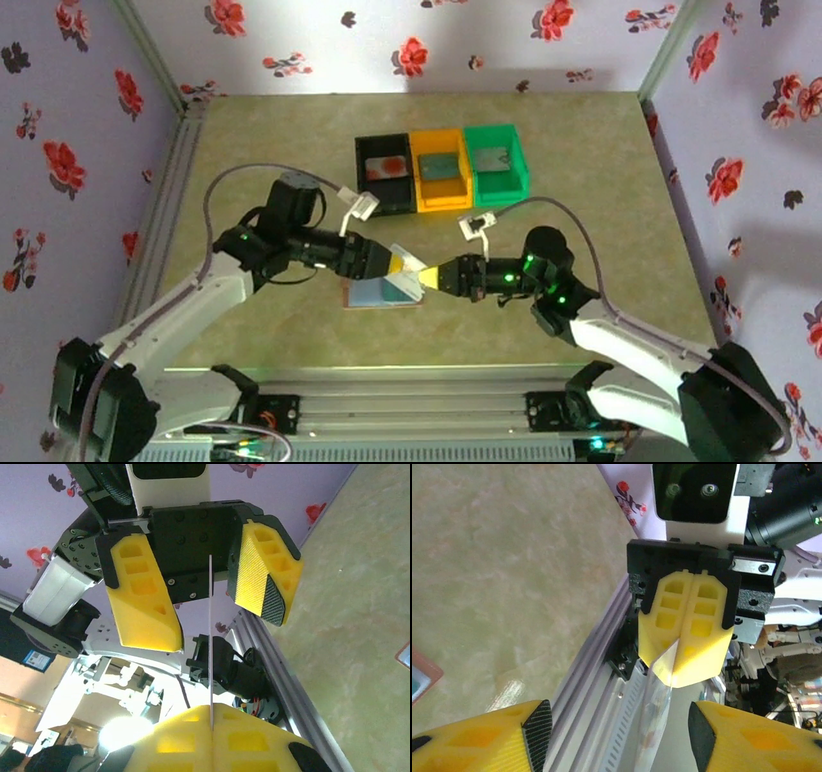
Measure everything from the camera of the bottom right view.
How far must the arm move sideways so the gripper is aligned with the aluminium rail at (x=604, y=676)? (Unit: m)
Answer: 0.03 metres to the left
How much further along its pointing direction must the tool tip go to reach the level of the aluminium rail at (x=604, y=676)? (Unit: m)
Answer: 0.26 metres
